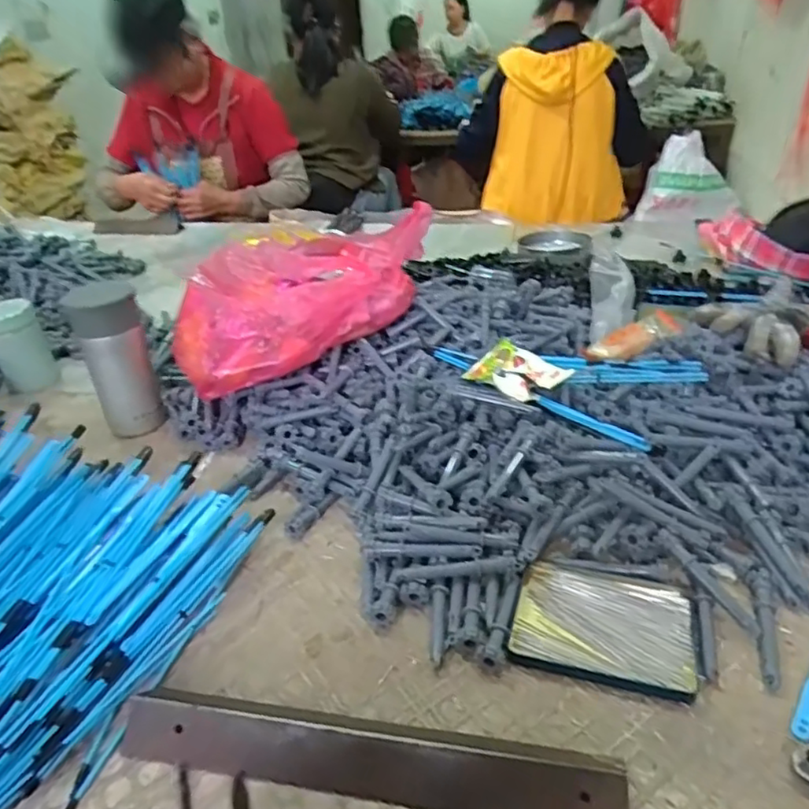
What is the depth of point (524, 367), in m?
0.649
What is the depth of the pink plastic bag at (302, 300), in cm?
77.9
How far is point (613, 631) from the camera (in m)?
0.468
